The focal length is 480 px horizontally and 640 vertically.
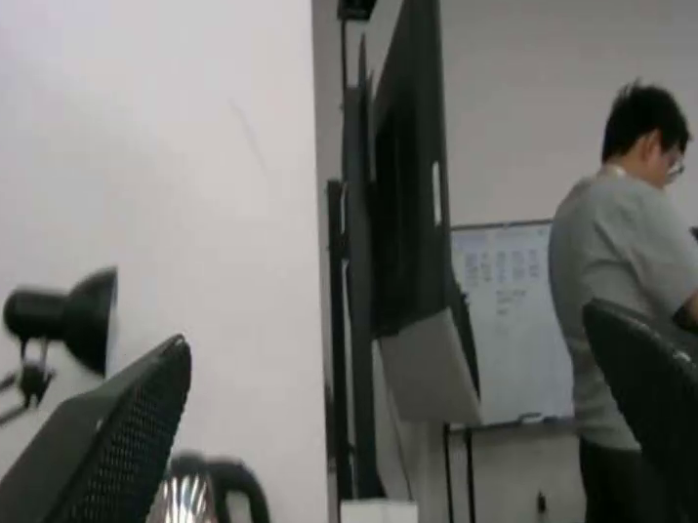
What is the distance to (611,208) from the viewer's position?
1298 mm

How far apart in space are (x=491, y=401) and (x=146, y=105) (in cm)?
237.0

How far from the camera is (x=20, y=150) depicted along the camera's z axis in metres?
0.841

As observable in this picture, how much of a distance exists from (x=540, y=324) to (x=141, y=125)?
248.6 centimetres

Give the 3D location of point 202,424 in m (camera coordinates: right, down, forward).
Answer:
(-0.253, 0.213, 0.808)

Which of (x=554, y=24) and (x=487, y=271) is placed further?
(x=554, y=24)

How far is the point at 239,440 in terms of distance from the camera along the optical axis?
811 mm

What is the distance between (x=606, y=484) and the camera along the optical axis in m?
1.297

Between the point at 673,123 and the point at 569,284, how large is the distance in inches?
18.74

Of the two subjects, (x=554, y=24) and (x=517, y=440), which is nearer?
(x=517, y=440)

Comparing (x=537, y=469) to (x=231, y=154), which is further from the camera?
(x=537, y=469)

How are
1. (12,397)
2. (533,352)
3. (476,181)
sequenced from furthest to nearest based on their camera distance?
(476,181)
(533,352)
(12,397)

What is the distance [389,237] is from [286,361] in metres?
0.336

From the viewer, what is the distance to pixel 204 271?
0.844 meters

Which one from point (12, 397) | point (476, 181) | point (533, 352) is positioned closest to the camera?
point (12, 397)

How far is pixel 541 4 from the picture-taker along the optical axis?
136.82 inches

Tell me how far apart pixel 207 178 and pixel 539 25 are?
326.4 cm

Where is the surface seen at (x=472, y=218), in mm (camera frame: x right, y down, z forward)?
(831, -217, 3217)

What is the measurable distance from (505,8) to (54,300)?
11.496ft

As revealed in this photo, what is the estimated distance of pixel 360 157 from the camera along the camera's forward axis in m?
1.033

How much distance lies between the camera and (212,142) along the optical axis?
0.879 m

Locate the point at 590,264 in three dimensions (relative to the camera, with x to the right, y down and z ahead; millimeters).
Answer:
(673, 8, 1323)

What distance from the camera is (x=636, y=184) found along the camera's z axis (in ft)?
4.251
